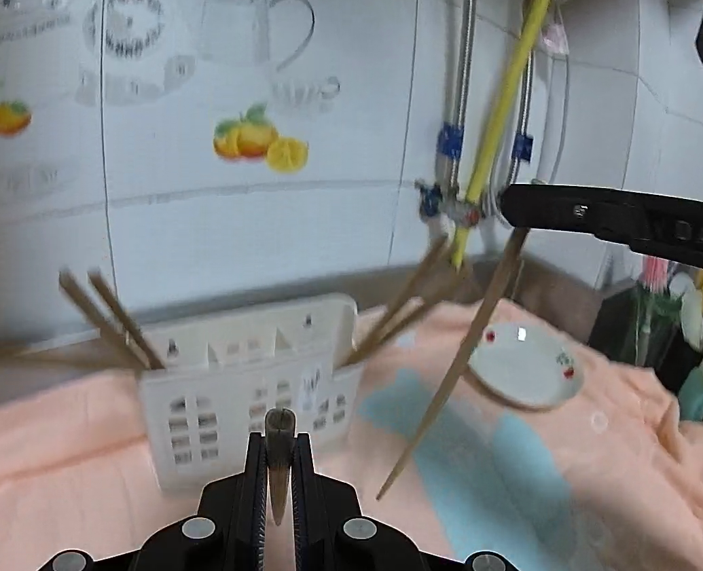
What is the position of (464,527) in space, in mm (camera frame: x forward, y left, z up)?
(326, -112, -213)

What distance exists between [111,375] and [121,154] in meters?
0.202

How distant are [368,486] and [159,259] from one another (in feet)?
0.954

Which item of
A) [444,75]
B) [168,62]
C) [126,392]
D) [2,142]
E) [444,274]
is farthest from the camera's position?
[444,274]

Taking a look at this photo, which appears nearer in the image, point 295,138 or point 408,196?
point 295,138

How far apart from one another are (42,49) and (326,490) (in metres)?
0.358

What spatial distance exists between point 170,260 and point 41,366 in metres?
0.160

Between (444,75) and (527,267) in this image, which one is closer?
(444,75)

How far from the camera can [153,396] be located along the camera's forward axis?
253mm

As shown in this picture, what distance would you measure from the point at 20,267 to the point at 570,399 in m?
0.653

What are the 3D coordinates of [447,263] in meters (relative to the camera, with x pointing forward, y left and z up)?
(0.597, -0.139, 0.033)

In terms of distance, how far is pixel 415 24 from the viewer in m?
0.418

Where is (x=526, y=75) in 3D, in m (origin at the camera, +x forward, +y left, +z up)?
(0.503, -0.256, 0.299)

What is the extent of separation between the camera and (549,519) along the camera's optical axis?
0.338m

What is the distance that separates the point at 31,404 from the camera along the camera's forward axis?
29.0 centimetres

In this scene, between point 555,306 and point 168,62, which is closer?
point 168,62

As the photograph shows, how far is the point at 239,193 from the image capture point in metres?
0.385

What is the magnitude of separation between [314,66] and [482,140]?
277 mm

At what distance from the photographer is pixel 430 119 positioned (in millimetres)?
487

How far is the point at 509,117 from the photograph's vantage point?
534 millimetres

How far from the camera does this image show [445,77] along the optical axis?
0.474 metres

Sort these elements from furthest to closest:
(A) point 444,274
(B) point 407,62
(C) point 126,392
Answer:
(A) point 444,274
(B) point 407,62
(C) point 126,392

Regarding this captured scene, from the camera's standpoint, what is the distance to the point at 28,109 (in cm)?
23.7
